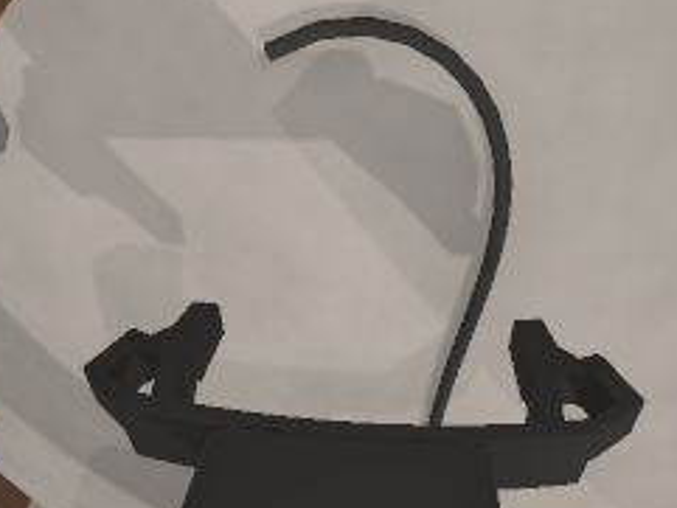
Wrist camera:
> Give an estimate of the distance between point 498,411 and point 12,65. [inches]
10.0 in
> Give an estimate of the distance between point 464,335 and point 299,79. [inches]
4.4 in
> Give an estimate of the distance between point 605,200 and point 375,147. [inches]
3.3 in
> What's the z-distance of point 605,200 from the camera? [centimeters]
15.8 cm
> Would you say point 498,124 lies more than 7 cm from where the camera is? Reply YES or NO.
YES
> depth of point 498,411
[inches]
8.6 in
